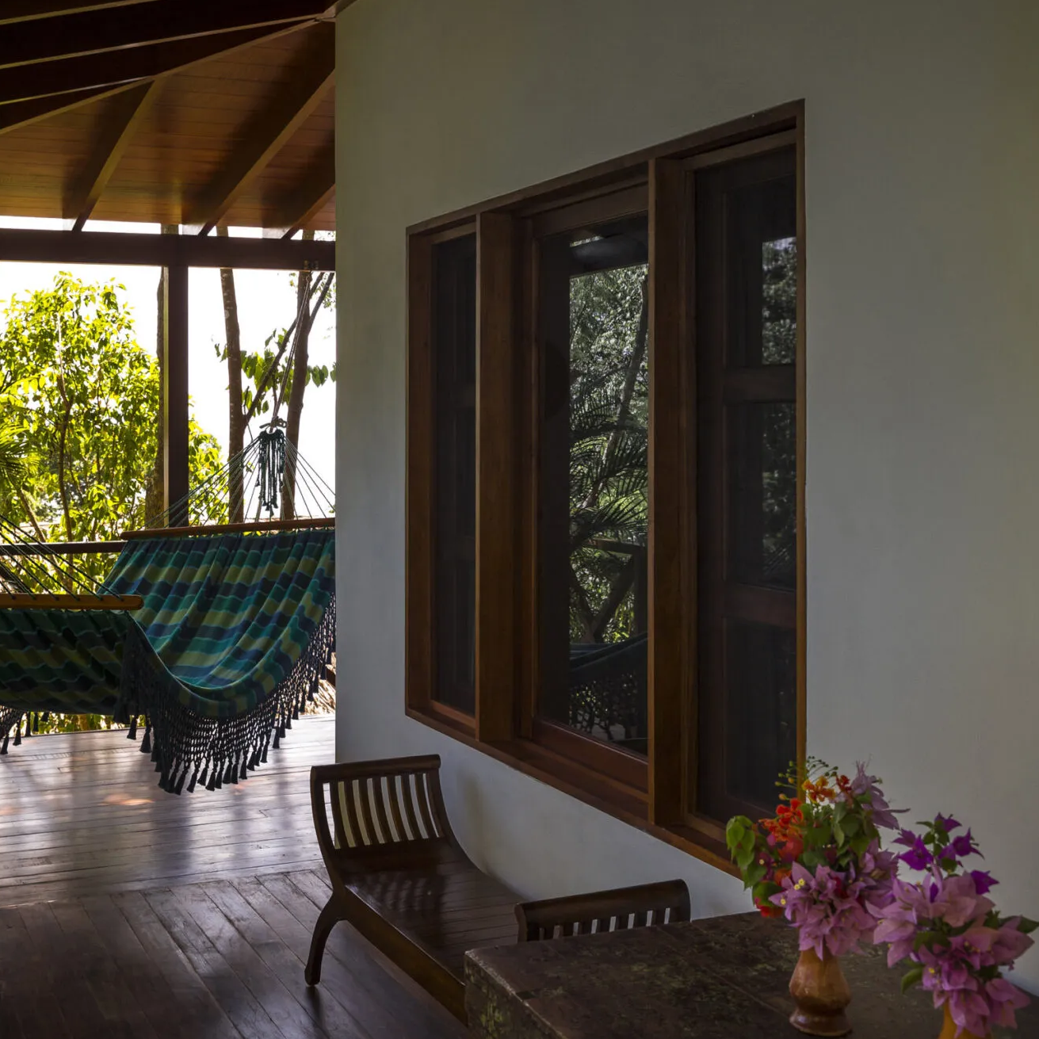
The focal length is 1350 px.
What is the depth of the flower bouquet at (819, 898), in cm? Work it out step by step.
Opposite edges: (765, 818), (845, 1035)
Actual size ~ 25.3 cm
Size in pixels = sqrt((845 - 765)**2 + (1035 - 818)**2) = 231 px
Distance = focal length * actual size / size in pixels = 1350 * 25.3 / 231 = 147.9 cm
